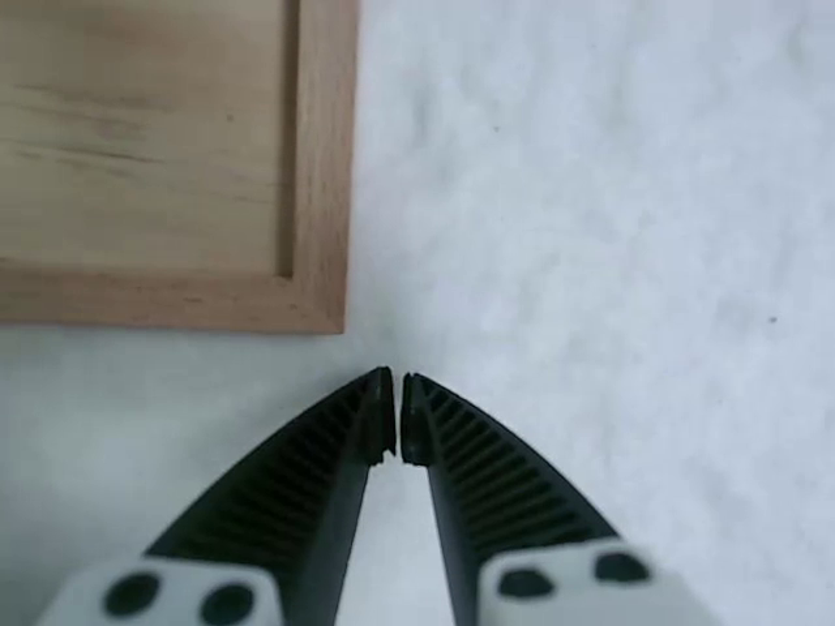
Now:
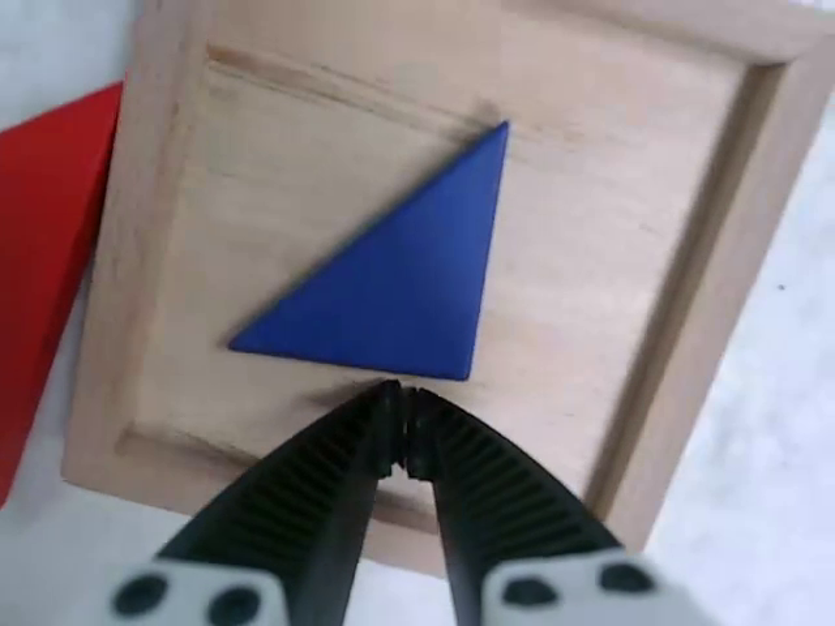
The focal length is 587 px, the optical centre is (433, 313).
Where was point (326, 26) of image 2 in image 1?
out of view
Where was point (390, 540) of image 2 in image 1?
[97, 300]
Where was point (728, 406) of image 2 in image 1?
[431, 88]
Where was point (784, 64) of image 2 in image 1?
out of view
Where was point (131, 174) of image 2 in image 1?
out of view
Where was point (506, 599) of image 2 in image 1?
on the gripper
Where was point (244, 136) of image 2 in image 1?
out of view
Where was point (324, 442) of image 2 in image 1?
on the gripper
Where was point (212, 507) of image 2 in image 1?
on the gripper
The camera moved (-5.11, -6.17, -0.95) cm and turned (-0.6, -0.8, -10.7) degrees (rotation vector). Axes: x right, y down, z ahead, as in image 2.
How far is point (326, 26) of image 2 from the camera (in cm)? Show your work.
In image 1: out of view, so can't triangulate
Depth by eye: about 10.2 cm
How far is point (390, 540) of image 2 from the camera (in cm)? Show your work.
In image 1: (97, 300)
Lens distortion: small
Without the rotation = (97, 300) rotated by (0.6, 0.8, 10.7) degrees = (116, 233)
Disparity in y = 233 - 540 = -307 px
Pixels from centre = 233 - 313 = -80 px
Depth = (focal length * move down - pixels from centre * move ahead) / disparity = (587 * (-6.17) - (-80) * (-0.95)) / (-307) = (-3621.79 - 76) / (-307) = -3697.79 / (-307) = 12.0 cm
